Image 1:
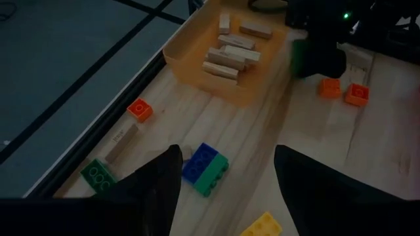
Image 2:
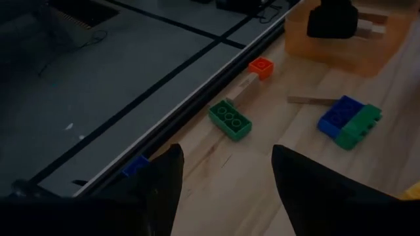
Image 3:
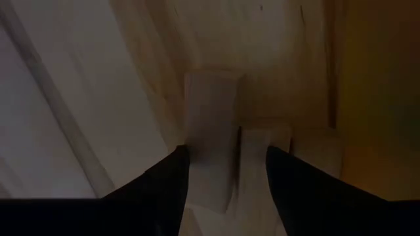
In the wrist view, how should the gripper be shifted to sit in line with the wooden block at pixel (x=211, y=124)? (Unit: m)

0.010 meters left, 0.019 meters up

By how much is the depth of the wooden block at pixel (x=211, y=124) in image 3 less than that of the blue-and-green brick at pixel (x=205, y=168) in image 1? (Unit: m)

0.226 meters

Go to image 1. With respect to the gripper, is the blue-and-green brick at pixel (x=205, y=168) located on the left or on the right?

left

